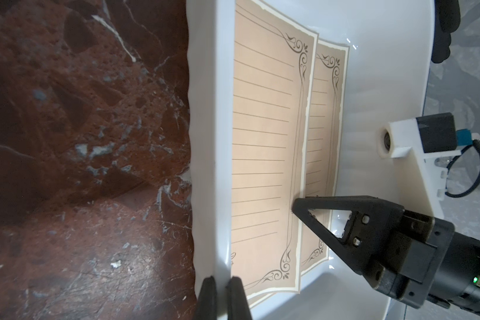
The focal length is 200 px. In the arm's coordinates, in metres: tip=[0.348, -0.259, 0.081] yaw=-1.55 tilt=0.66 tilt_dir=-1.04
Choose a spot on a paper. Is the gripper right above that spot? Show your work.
Paper: pixel (274, 46)
Going straight down, the gripper lands at: (173, 233)
Gap right in the picture ≈ 0.093 m
Gap up in the picture ≈ 0.140 m
Picture right, in the arm's axes = (cos(yaw), sin(yaw)) = (cos(-1.55), sin(-1.55)) = (0.021, -1.000)
Picture up, in the arm's axes = (-sin(yaw), cos(yaw)) = (1.000, 0.021)
Move = gap right × picture right + gap up × picture up = 0.093 × (0.021, -1.000) + 0.140 × (1.000, 0.021) = (0.142, -0.090) m
Target = tip + move = (0.348, -0.259) + (0.142, -0.090) = (0.490, -0.349) m
Length of the move = √(0.142² + (-0.090)²) = 0.168 m
Lined up (within 0.02 m)? 0.168 ≥ 0.02, so no
